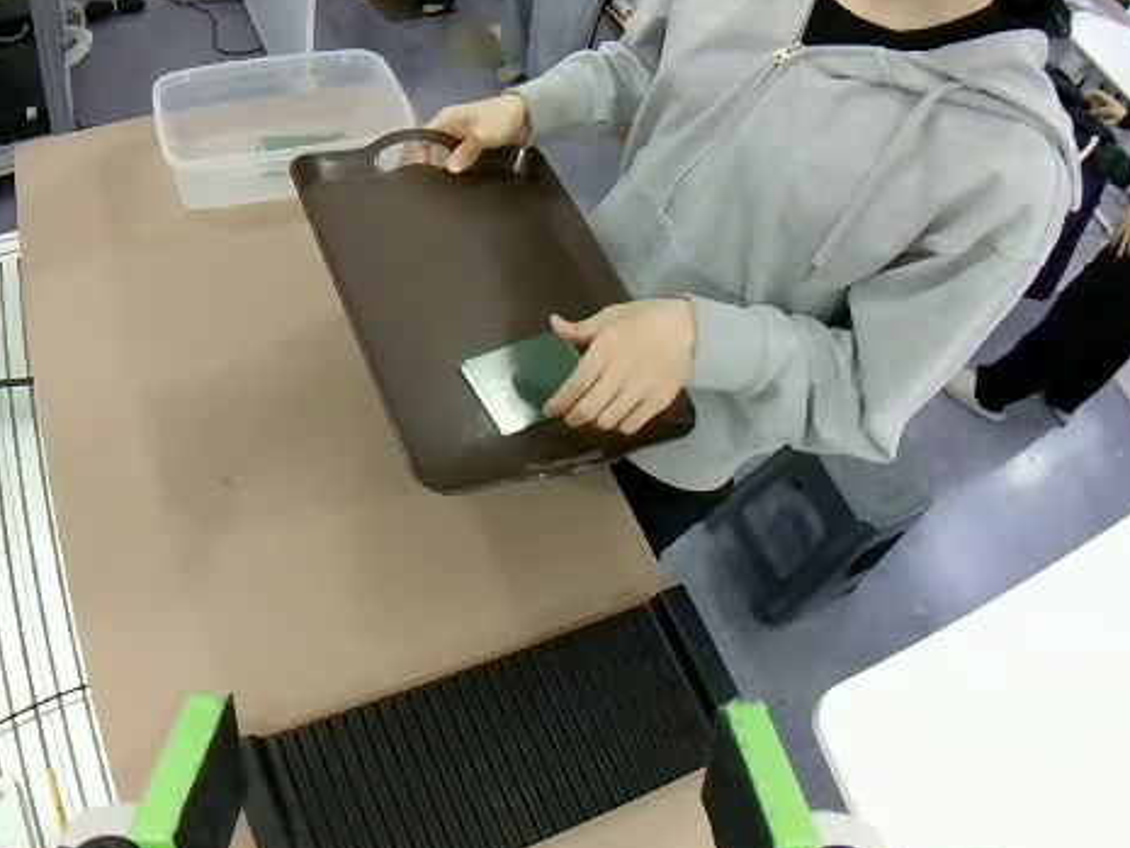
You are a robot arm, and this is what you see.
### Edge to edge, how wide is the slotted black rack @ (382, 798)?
176 mm

